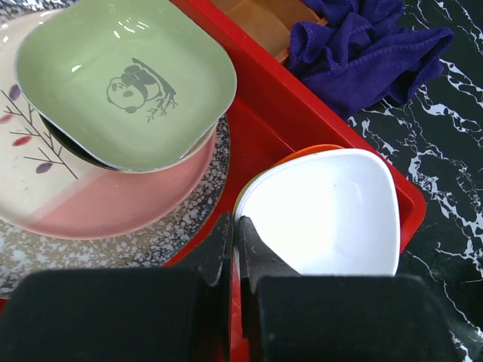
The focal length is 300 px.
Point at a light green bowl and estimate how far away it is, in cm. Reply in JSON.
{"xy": [133, 81], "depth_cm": 26.1}
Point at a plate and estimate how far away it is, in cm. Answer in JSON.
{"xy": [54, 195], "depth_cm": 22.8}
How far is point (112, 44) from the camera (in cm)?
25.7
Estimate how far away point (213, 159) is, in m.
0.28
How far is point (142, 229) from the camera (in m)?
0.25
